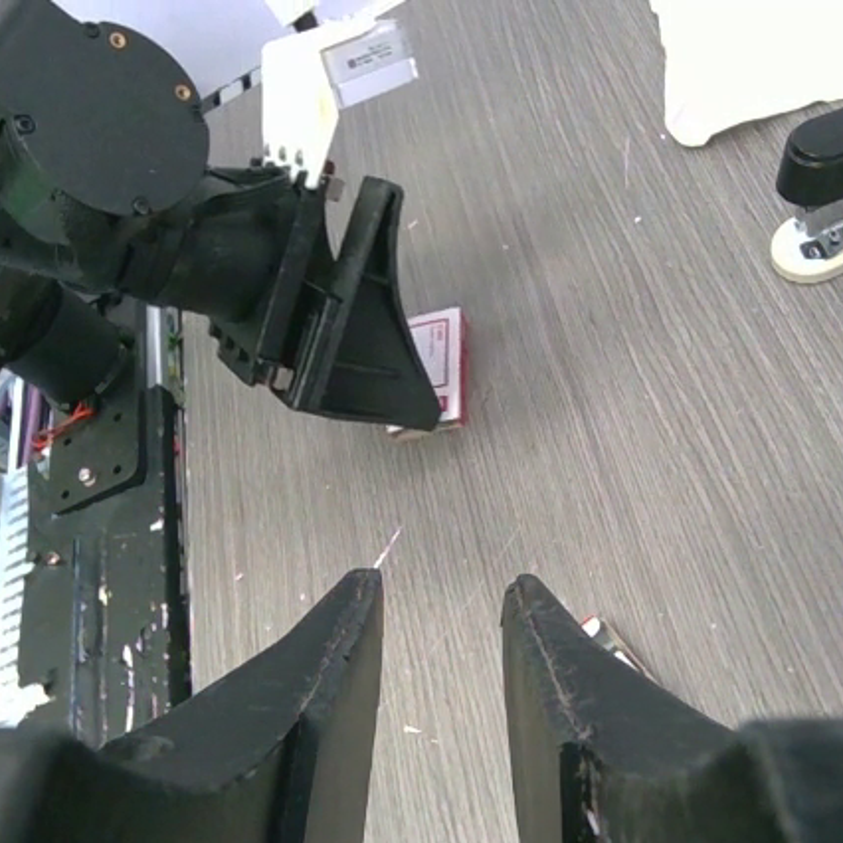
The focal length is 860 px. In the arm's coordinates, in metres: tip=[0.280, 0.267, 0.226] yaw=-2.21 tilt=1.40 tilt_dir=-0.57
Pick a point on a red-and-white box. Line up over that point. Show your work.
Red-and-white box: at (438, 327)
Going straight down, the gripper lands at: (649, 789)
Gap right in the image ~ -0.083 m
Gap up in the image ~ 0.240 m
Image right, in the arm's axes = (cos(yaw), sin(yaw)) = (cos(-2.21), sin(-2.21)) = (-0.597, -0.803)
Image up, in the arm's axes = (-sin(yaw), cos(yaw)) = (0.803, -0.597)
Move = gap right * image right + gap up * image up = -0.083 * (-0.597, -0.803) + 0.240 * (0.803, -0.597) = (0.242, -0.077) m
Goal = tip + move = (0.280, 0.267) + (0.242, -0.077) = (0.522, 0.190) m
Distance to move = sqrt(0.242**2 + (-0.077)**2) = 0.254 m
Lined up before the move (within 0.02 m)? 0.254 >= 0.02, so no
